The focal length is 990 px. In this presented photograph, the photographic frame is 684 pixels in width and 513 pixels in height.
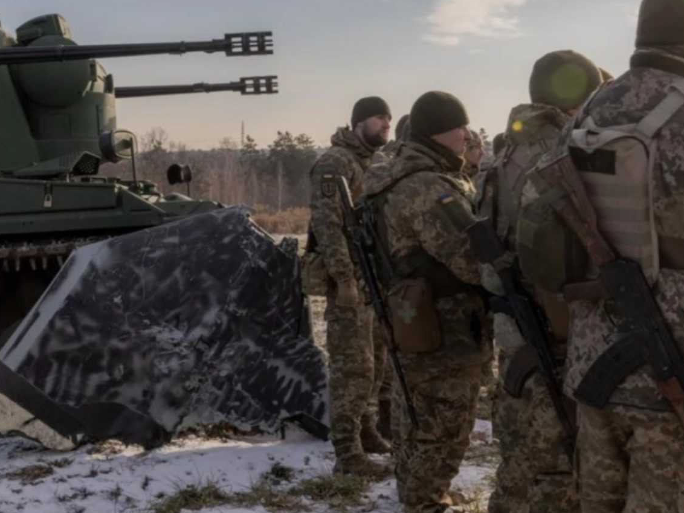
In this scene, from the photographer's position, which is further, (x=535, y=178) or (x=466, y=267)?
(x=466, y=267)

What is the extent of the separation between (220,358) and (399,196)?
2.81 meters

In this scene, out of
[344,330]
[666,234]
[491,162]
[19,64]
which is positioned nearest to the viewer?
[666,234]

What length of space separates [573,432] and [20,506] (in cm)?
311

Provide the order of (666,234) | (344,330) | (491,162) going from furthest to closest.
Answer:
(344,330) > (491,162) > (666,234)

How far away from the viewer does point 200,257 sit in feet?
22.5

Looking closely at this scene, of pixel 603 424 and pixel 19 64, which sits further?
pixel 19 64

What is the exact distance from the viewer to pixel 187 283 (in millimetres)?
6794

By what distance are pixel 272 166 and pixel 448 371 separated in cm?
6345

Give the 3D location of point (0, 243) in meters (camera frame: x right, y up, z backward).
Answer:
(-2.69, 0.10, -7.76)

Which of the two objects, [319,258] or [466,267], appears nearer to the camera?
[466,267]

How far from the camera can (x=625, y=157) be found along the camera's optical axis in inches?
107

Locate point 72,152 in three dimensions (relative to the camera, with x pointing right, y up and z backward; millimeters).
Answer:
(-2506, 966, -9153)

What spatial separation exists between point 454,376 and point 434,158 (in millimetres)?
950

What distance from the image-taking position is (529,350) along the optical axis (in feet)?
12.1

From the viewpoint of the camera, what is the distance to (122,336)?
658cm

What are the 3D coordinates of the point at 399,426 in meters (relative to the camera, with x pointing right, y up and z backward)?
(0.26, -0.79, -4.54)

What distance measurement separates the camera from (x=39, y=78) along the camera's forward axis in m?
8.96

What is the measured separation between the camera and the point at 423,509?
434 centimetres

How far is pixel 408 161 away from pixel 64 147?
222 inches

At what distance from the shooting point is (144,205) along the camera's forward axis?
25.1 feet

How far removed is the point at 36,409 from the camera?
20.2ft

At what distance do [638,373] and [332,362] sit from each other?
314 cm
